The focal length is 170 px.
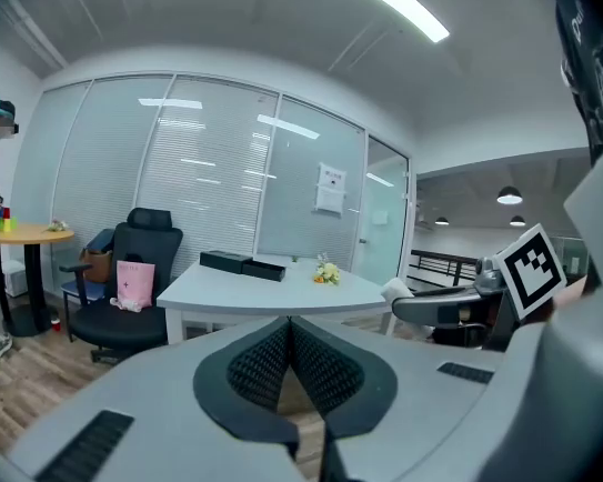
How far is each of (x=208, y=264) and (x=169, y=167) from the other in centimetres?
105.5

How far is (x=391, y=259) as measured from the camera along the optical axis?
2.33m

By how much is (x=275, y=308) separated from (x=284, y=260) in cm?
85.2

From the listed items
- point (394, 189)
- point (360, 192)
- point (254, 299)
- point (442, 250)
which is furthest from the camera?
point (442, 250)

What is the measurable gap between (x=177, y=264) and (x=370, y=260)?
2.19 m

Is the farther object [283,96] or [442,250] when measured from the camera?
[442,250]

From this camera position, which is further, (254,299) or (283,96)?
(283,96)

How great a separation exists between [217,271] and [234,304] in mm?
354

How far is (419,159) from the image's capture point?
2.37m

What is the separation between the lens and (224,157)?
130.6cm

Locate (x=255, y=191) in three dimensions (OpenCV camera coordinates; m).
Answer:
(-0.410, -0.450, 1.447)

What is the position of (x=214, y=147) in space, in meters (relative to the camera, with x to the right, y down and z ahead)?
(-0.764, -0.842, 1.260)

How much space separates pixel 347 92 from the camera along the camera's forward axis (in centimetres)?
178.3

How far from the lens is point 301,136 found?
1.58 metres

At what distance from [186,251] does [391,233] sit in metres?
2.52

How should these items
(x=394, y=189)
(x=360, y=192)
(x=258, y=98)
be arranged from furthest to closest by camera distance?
1. (x=394, y=189)
2. (x=360, y=192)
3. (x=258, y=98)

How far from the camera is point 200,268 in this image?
747 millimetres

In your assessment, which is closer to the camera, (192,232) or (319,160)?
(192,232)

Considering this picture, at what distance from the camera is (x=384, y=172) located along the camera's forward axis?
7.148 ft

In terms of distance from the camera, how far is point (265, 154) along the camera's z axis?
1452mm

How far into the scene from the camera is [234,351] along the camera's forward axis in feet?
0.20

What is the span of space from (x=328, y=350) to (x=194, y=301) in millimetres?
497

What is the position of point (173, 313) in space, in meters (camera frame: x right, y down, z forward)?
(-0.382, 0.226, 0.406)
